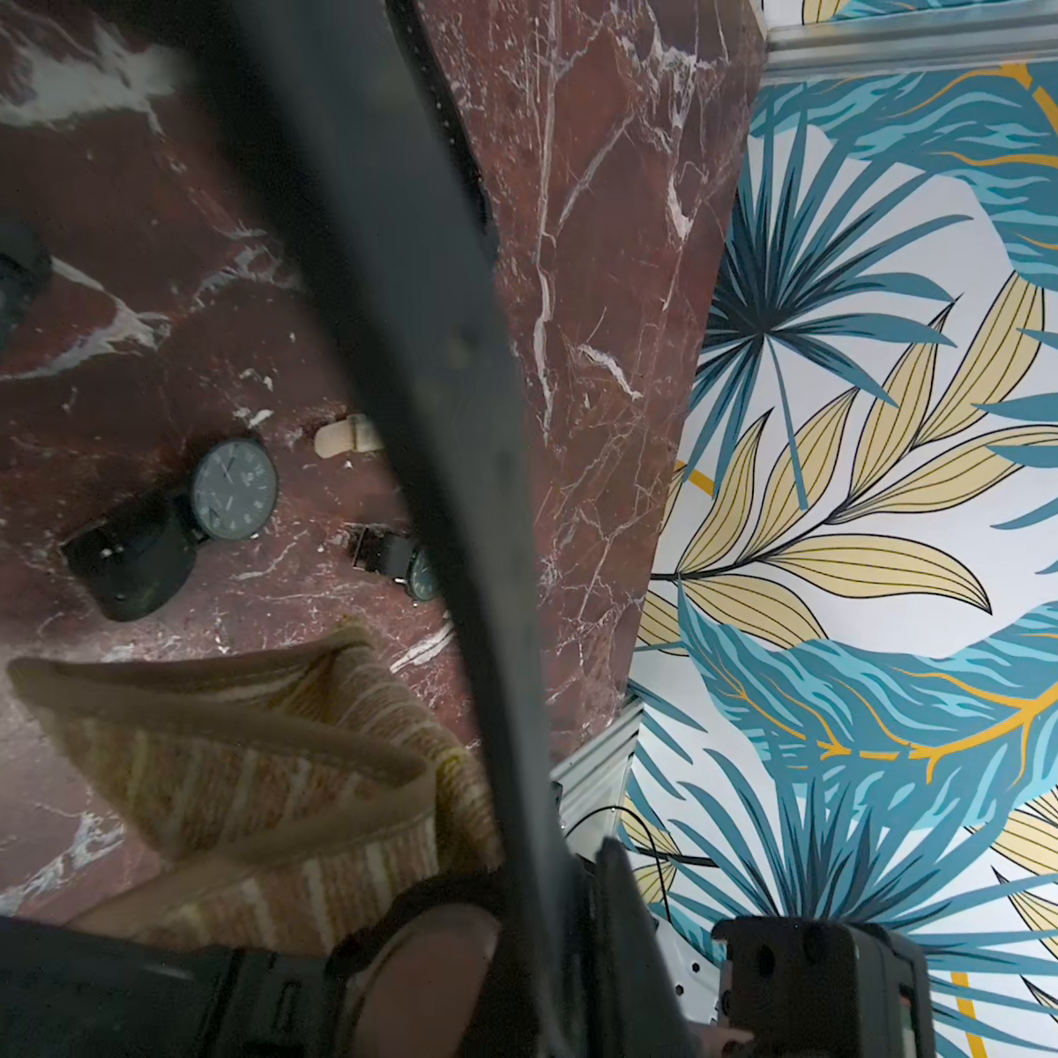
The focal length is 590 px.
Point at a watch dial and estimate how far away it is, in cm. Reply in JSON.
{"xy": [232, 494], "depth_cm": 24.0}
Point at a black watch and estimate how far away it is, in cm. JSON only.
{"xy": [384, 553], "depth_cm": 30.4}
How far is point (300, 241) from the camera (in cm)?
3.9
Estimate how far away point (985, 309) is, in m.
0.584
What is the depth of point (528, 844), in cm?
6.0
